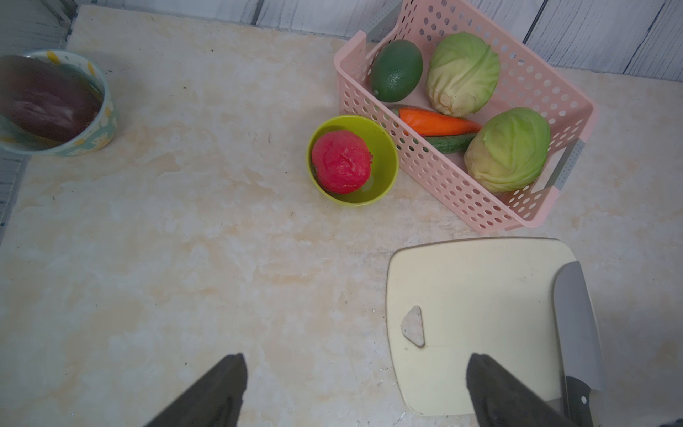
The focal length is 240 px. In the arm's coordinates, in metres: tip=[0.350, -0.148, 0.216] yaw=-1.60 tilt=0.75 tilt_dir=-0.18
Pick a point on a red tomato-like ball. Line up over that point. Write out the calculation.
Red tomato-like ball: pixel (340, 154)
Where the gripper would land: (325, 317)
Offset right in the image ≈ 0.009 m
Offset up in the image ≈ 0.162 m
Image right, in the arm's axes = (cos(yaw), sin(yaw)) = (cos(-1.60), sin(-1.60)) = (-0.029, -1.000)
Image up, in the arm's axes = (-sin(yaw), cos(yaw)) = (1.000, -0.029)
Move = offset right × image right + offset up × image up = 0.009 × (-0.029, -1.000) + 0.162 × (1.000, -0.029) = (0.162, -0.014) m
New position = tip + move = (0.350, -0.148) + (0.162, -0.014) = (0.512, -0.162) m
Length of the move = √(0.162² + (-0.014)²) = 0.163 m
Already lined up (within 0.02 m)? 0.163 ≥ 0.02, so no
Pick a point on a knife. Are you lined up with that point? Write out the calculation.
Knife: pixel (575, 317)
Where the gripper would land: (325, 317)
Offset right in the image ≈ 0.336 m
Offset up in the image ≈ -0.002 m
Image right, in the arm's axes = (cos(yaw), sin(yaw)) = (cos(-1.60), sin(-1.60)) = (-0.029, -1.000)
Image up, in the arm's axes = (-sin(yaw), cos(yaw)) = (1.000, -0.029)
Move = offset right × image right + offset up × image up = 0.336 × (-0.029, -1.000) + (-0.002) × (1.000, -0.029) = (-0.012, -0.336) m
New position = tip + move = (0.350, -0.148) + (-0.012, -0.336) = (0.338, -0.484) m
Length of the move = √((-0.012)² + (-0.336)²) = 0.336 m
Lined up (within 0.02 m)? 0.336 ≥ 0.02, so no
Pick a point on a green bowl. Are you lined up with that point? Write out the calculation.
Green bowl: pixel (375, 137)
Where the gripper would land: (325, 317)
Offset right in the image ≈ 0.056 m
Offset up in the image ≈ 0.203 m
Image right, in the arm's axes = (cos(yaw), sin(yaw)) = (cos(-1.60), sin(-1.60)) = (-0.029, -1.000)
Image up, in the arm's axes = (-sin(yaw), cos(yaw)) = (1.000, -0.029)
Move = offset right × image right + offset up × image up = 0.056 × (-0.029, -1.000) + 0.203 × (1.000, -0.029) = (0.201, -0.062) m
New position = tip + move = (0.350, -0.148) + (0.201, -0.062) = (0.551, -0.210) m
Length of the move = √(0.201² + (-0.062)²) = 0.210 m
Lined up (within 0.02 m)? 0.210 ≥ 0.02, so no
